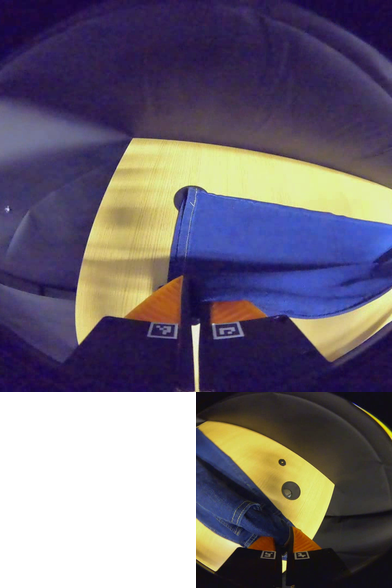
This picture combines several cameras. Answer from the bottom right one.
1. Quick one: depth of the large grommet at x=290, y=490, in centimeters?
23.0 centimeters
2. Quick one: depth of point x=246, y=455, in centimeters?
20.6 centimeters
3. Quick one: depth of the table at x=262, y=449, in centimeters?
23.5 centimeters
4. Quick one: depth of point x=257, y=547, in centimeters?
7.0 centimeters
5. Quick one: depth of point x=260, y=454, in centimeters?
22.6 centimeters
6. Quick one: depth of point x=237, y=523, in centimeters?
10.6 centimeters
